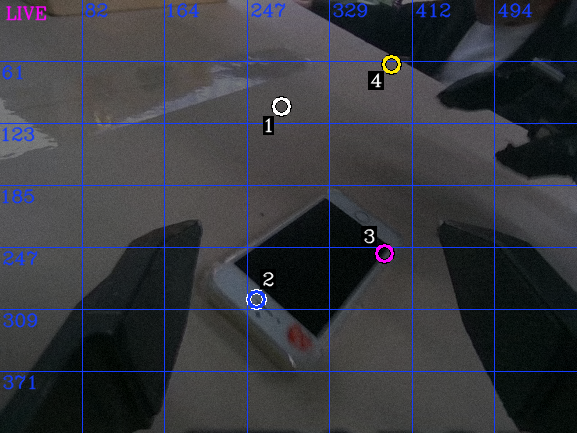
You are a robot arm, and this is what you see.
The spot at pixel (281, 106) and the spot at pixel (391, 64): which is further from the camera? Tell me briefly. I think the spot at pixel (391, 64).
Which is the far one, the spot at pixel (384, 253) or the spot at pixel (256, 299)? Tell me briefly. The more distant is the spot at pixel (384, 253).
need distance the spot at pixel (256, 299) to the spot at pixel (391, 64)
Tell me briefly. My estimate is 58.8 centimeters.
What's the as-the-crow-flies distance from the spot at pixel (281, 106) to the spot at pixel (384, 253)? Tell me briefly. 16.1 centimeters
